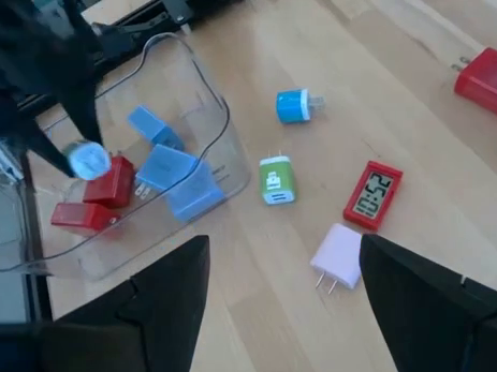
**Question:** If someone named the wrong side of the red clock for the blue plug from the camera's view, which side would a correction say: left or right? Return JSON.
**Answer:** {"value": "left"}

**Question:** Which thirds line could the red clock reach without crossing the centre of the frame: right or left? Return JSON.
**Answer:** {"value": "right"}

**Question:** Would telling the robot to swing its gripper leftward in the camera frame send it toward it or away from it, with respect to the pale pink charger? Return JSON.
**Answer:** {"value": "away from it"}

